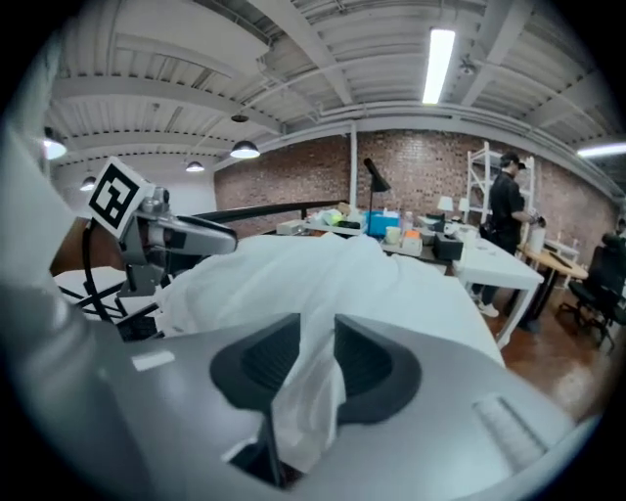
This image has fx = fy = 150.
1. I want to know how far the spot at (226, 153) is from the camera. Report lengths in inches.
176.3 in
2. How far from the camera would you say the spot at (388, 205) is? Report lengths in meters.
2.551 m
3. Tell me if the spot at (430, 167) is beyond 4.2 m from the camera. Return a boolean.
False
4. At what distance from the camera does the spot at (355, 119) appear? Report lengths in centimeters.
234.7 cm
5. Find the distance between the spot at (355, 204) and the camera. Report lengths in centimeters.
277.3 cm
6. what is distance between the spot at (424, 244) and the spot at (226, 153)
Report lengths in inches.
250.4 in
